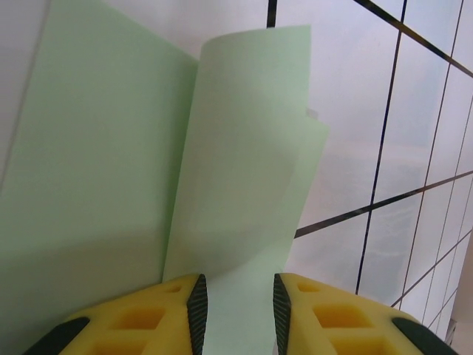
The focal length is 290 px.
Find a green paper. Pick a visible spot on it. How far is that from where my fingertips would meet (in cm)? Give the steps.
Where the fingertips would meet: at (239, 285), depth ≈ 9.4 cm
Green paper: at (89, 191), depth ≈ 6.7 cm
Forward = object depth - fingertip depth = 6.7 - 9.4 = -2.7 cm
Right of the fingertips ≈ -3.5 cm
Down from the fingertips ≈ -3.1 cm
Straight-line distance = sqrt(forward^2 + right^2 + down^2) = sqrt((-2.7)^2 + (-3.5)^2 + (-3.1)^2) = 5.4 cm
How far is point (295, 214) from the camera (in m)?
0.121
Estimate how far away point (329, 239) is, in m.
0.148
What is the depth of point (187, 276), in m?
0.085
